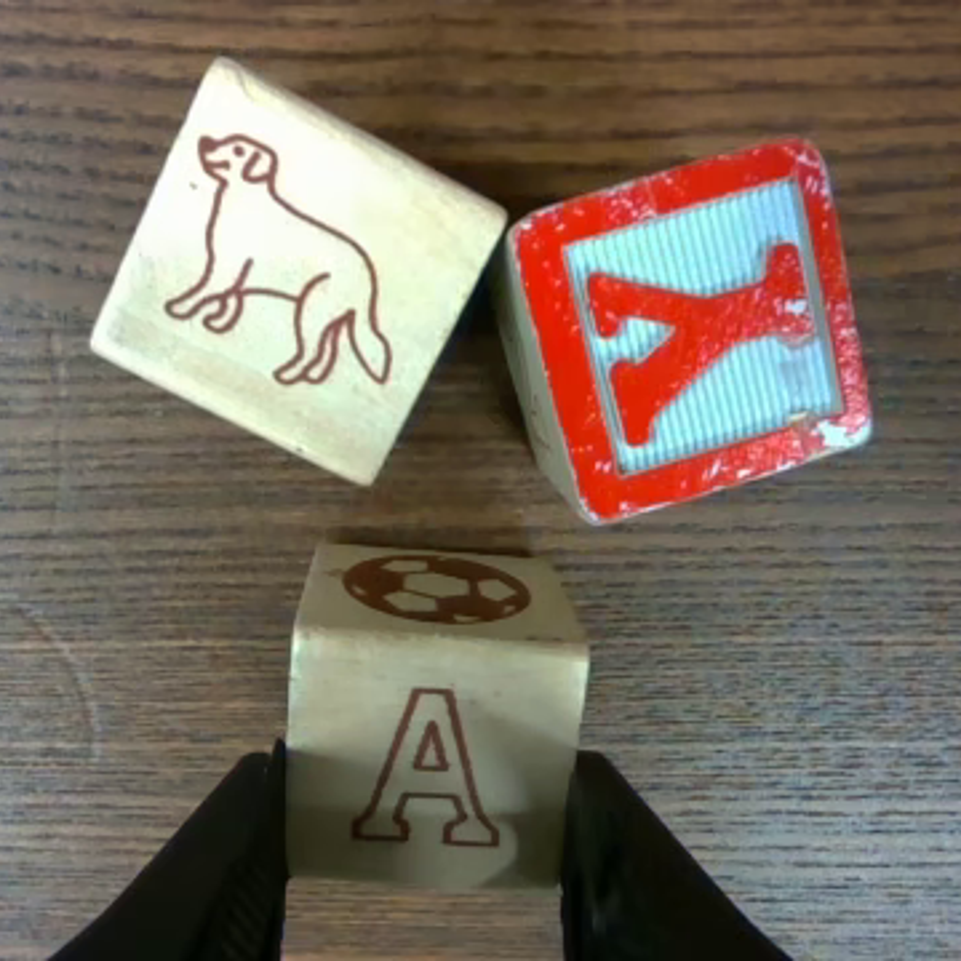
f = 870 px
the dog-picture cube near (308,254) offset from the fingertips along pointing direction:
8 millimeters
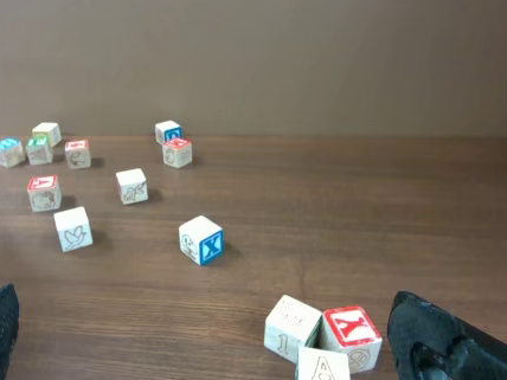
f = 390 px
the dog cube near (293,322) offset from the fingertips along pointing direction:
123 millimeters
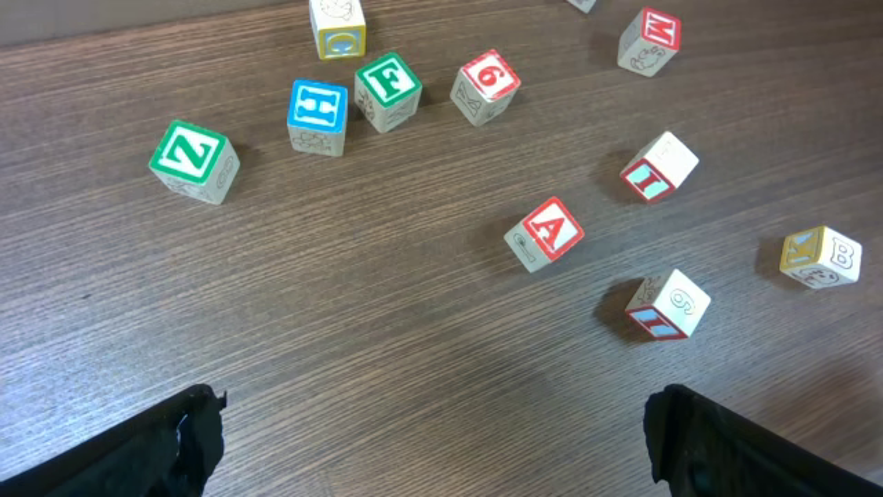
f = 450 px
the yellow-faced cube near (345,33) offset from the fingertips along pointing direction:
229 millimeters
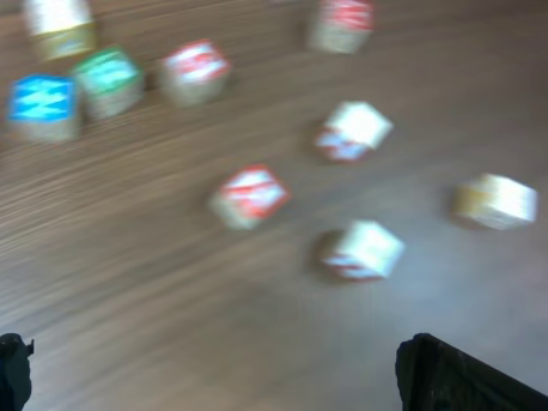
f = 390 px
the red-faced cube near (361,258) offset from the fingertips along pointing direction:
149 millimeters
